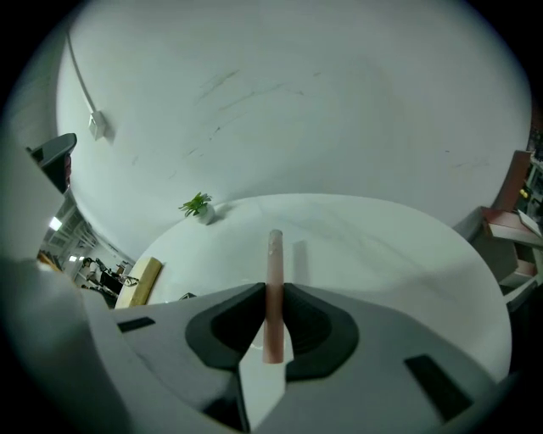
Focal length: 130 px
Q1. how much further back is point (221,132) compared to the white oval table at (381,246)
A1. Approximately 133 mm.

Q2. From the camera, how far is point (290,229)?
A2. Approximately 199 mm.

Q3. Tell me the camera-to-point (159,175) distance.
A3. Approximately 358 mm.

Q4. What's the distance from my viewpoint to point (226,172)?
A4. Approximately 326 mm.

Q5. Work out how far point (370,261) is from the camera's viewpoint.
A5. Approximately 115 mm.

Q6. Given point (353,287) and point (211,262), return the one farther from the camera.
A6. Point (211,262).

